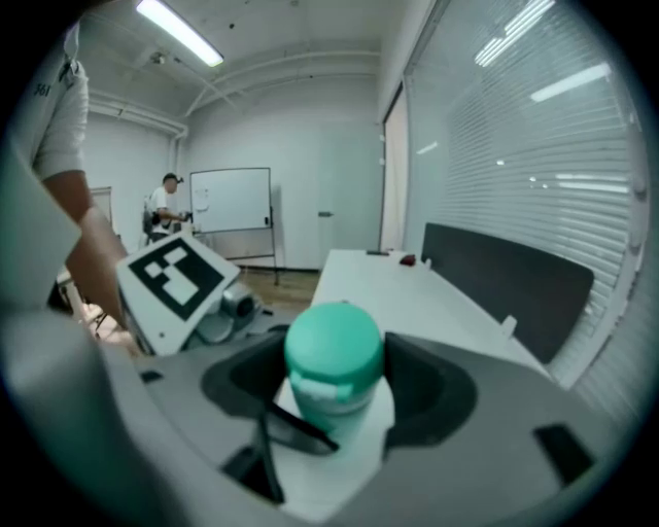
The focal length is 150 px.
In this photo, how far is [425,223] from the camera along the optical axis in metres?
0.834

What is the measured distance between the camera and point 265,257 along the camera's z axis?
2743 mm

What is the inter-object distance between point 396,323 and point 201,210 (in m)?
2.583

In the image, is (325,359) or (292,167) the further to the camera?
(292,167)

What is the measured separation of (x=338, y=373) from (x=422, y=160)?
1251mm

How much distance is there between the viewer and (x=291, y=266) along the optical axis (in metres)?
2.709

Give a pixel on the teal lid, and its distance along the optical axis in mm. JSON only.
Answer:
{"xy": [332, 355], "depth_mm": 71}

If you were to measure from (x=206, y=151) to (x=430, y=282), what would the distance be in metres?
4.046

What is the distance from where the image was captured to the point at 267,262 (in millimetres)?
2776

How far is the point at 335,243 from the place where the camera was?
92.71 inches

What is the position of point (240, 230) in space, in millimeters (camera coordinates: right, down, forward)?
(-1405, -443, 2107)

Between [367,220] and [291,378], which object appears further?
[367,220]

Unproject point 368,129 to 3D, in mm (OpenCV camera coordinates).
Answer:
(497, -1876, 1807)

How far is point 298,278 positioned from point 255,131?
271.2 cm

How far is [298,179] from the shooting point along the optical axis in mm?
2282

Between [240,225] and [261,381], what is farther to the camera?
[240,225]

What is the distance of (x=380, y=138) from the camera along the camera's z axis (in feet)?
6.002

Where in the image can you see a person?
(165, 206)

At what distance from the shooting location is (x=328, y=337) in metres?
0.077
